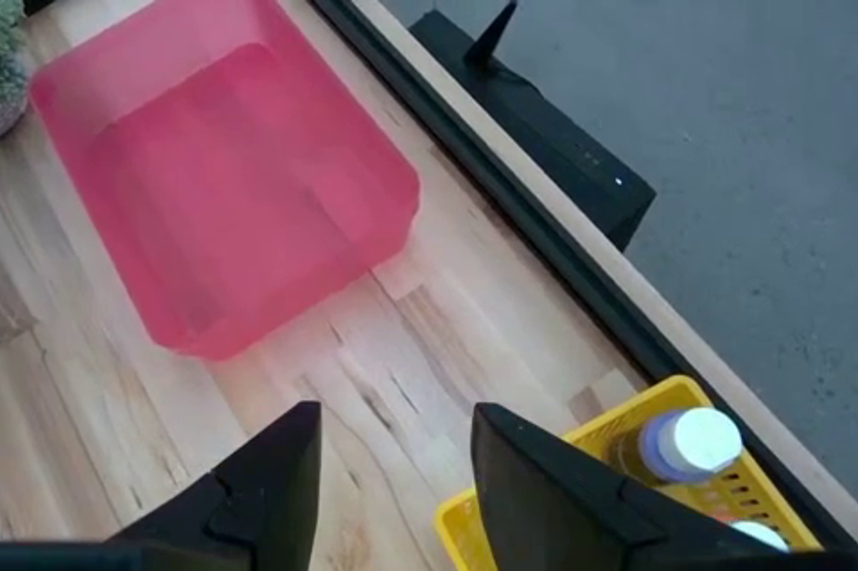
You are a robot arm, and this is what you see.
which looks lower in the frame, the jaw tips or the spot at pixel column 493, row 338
The jaw tips

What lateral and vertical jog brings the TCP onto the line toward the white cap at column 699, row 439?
Right: 142 millimetres; down: 78 millimetres

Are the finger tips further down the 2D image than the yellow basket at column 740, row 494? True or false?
False

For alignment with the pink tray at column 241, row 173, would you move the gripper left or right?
Left

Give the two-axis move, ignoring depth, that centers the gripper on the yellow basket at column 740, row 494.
Right: 196 millimetres; down: 133 millimetres

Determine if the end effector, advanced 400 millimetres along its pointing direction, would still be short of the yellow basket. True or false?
False

